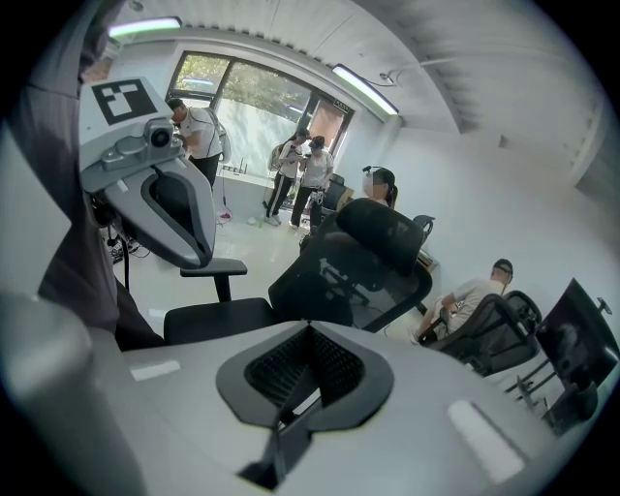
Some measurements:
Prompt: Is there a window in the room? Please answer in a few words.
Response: Yes, there is.

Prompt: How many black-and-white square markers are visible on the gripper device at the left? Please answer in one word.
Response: One

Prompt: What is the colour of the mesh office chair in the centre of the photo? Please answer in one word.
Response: Black

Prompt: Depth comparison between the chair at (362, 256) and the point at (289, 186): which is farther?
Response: The point at (289, 186).

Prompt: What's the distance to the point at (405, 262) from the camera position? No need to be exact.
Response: 0.4 m.

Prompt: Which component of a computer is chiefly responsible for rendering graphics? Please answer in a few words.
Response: The graphics processing unit.

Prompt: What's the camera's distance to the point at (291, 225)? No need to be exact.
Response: 2.6 m.

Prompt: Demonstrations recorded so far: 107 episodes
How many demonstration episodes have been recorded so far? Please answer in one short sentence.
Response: A total of 107 episodes have been recorded so far.

